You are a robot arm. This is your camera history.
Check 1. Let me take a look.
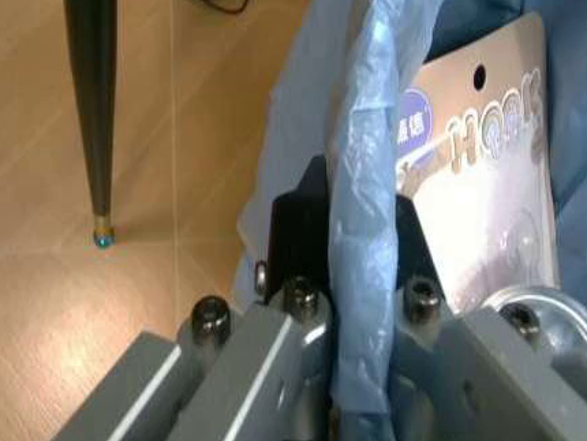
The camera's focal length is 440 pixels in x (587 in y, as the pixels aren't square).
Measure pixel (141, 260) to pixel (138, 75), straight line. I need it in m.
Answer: Around 0.279 meters.
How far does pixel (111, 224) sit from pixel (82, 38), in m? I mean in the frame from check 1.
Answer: Around 0.413 meters.
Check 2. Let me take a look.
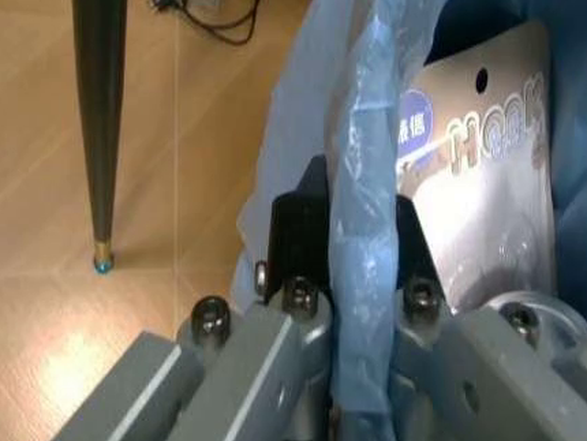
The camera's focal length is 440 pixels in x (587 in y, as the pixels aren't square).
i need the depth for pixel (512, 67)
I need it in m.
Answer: Around 0.190 meters.
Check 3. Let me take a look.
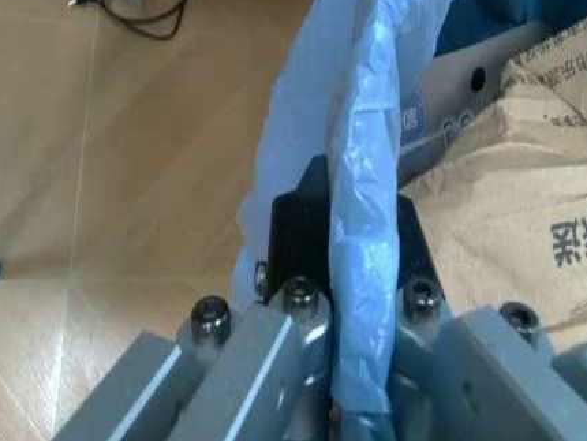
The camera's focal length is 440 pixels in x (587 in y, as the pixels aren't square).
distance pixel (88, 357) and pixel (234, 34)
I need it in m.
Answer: Around 0.551 meters.
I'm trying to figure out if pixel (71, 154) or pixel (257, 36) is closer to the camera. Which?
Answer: Pixel (71, 154).
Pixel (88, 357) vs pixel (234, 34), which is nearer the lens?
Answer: Pixel (88, 357).
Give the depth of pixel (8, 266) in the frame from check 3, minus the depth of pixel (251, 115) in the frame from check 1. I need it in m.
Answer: -0.163 meters.
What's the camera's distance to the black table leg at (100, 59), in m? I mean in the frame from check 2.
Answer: Around 0.415 meters.
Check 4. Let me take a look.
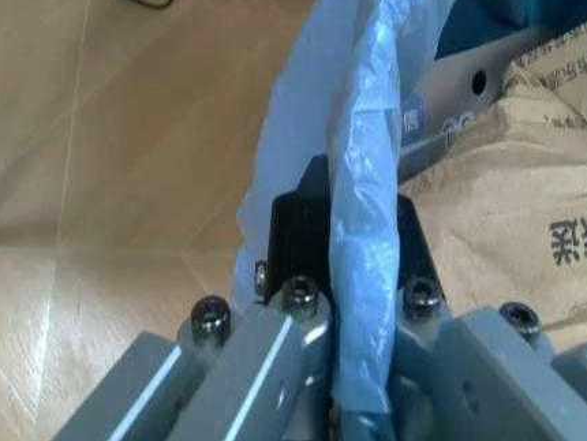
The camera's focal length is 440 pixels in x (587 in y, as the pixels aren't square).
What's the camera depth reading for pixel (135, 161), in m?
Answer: Around 0.797 meters.
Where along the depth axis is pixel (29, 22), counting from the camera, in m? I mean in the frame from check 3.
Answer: Around 0.854 meters.
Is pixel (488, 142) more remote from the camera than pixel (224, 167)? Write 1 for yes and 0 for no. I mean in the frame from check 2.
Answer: 0
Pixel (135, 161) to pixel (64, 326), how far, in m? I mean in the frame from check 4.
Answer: Around 0.236 meters.
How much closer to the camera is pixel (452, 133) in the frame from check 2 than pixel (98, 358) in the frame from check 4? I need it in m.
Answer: 0.535 meters.
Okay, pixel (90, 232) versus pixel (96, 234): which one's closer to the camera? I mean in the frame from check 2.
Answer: Pixel (96, 234).
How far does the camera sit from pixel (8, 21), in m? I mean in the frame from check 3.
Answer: Around 0.847 meters.
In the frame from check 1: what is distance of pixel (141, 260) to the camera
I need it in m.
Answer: Around 0.789 meters.
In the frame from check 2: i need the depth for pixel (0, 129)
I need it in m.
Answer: Around 0.794 meters.
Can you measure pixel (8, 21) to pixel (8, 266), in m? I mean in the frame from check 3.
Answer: Around 0.375 meters.
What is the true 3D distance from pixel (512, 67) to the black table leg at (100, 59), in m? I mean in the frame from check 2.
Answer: Around 0.365 meters.
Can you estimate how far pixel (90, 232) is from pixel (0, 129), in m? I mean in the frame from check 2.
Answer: Around 0.221 meters.
